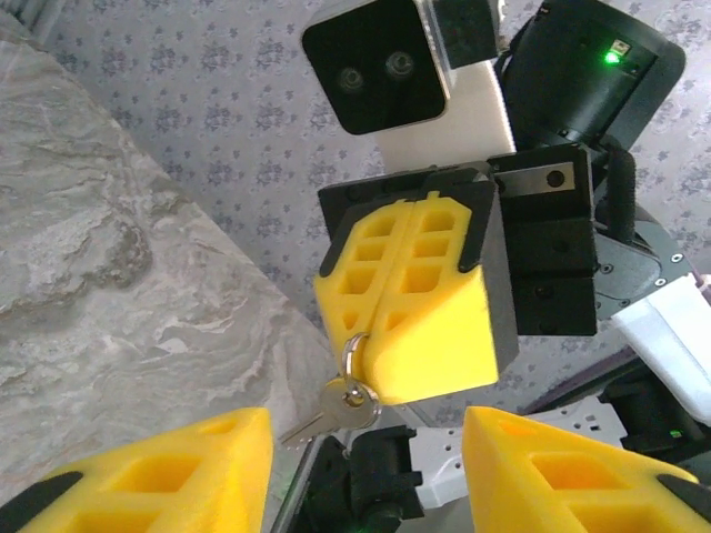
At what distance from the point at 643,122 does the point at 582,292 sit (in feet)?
0.361

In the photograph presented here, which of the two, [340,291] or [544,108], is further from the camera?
[544,108]

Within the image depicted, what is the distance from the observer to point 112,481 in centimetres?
6.2

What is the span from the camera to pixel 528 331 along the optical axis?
16.5cm

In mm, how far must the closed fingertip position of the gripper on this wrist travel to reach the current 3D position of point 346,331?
27

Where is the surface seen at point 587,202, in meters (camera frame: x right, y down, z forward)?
(0.076, -0.022, 0.146)

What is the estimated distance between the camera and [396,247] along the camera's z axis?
0.419 feet

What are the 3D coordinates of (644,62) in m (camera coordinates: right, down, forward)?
(0.122, -0.088, 0.185)

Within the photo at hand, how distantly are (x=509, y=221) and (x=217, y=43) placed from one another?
62.9cm

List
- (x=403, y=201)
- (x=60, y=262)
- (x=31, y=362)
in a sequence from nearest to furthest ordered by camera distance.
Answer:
1. (x=403, y=201)
2. (x=31, y=362)
3. (x=60, y=262)

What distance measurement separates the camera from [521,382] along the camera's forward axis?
73.5 centimetres

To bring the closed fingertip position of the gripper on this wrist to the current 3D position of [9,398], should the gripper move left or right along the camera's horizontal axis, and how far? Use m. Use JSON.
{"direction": "left", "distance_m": 0.281}

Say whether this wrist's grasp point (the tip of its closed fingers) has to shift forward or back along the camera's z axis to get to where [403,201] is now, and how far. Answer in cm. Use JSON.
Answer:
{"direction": "forward", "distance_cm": 5.5}

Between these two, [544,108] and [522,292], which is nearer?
[522,292]

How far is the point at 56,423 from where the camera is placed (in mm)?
356

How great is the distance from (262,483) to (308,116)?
62.4cm

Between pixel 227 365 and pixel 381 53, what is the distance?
463 mm

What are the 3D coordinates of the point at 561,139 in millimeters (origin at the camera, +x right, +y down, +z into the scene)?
(92, -59, 199)

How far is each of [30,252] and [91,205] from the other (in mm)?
108

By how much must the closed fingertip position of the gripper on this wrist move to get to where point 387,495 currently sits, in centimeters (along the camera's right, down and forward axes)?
(2.3, 17.7, 30.8)

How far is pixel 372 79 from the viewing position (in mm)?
146

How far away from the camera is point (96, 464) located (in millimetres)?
66

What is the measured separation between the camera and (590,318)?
153 millimetres

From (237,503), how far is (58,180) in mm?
563

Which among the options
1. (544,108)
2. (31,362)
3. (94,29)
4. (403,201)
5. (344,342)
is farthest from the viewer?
(94,29)

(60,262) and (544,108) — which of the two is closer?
(544,108)

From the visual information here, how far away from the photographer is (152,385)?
44.0 cm
